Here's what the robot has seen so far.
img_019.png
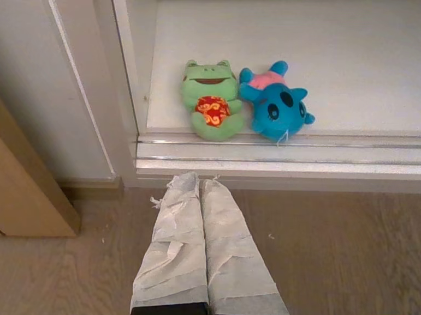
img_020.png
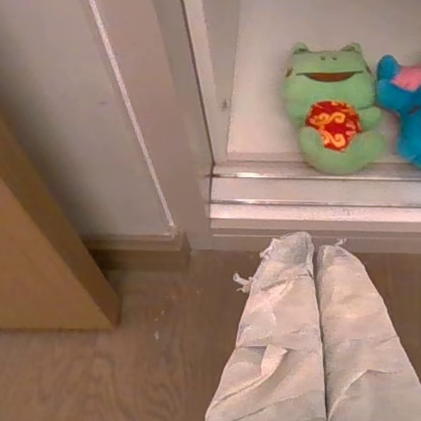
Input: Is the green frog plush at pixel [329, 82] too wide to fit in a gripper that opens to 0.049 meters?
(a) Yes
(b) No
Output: (a)
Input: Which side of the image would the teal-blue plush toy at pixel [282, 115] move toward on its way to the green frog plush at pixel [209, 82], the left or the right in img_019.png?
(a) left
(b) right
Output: (a)
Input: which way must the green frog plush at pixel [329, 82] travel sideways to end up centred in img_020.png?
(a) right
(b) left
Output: (b)
